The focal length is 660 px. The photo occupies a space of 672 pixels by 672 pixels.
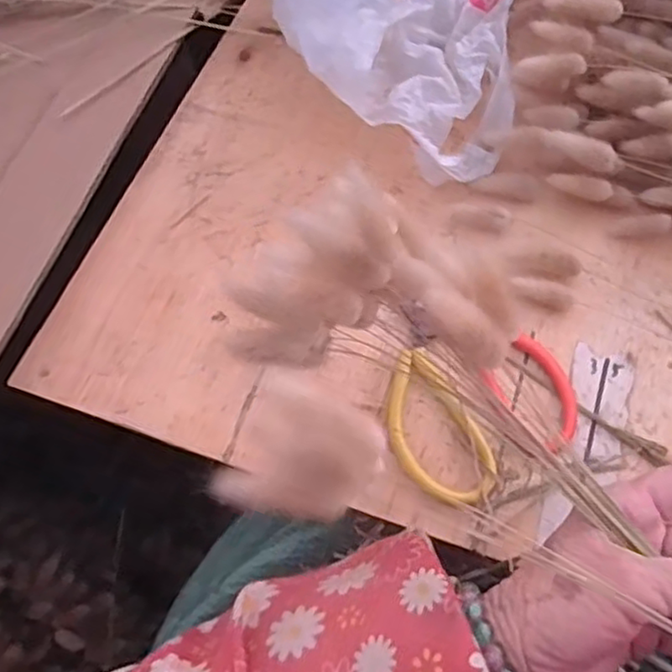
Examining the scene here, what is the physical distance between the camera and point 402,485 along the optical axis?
1.287 feet

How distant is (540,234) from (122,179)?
298mm

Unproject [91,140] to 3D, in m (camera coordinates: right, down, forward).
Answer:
(-0.170, -0.139, 0.478)

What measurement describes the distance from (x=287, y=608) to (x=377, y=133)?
331mm

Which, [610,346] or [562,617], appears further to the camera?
[610,346]

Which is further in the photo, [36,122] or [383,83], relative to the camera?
[36,122]

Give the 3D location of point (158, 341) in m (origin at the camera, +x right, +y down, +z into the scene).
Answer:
(-0.112, 0.002, 0.447)

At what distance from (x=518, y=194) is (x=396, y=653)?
30.2cm

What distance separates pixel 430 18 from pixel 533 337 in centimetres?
24.0

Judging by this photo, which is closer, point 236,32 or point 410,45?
point 410,45

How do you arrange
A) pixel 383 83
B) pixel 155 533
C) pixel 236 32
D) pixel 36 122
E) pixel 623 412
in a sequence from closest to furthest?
pixel 623 412 < pixel 383 83 < pixel 36 122 < pixel 236 32 < pixel 155 533

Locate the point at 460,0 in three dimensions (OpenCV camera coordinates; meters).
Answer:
(0.089, -0.243, 0.450)

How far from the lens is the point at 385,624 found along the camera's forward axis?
0.278 m

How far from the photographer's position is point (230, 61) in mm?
527

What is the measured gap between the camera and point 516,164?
455 mm

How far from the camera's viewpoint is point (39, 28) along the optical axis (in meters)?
0.519

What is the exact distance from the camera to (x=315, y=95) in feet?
1.686

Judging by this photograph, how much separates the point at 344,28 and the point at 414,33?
80 millimetres

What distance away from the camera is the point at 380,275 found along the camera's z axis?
0.876 feet

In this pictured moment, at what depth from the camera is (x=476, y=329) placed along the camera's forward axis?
25.9 cm

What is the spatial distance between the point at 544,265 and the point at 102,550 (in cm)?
57.4

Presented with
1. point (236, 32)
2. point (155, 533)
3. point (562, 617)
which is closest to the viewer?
point (562, 617)

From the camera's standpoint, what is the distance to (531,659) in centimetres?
26.7
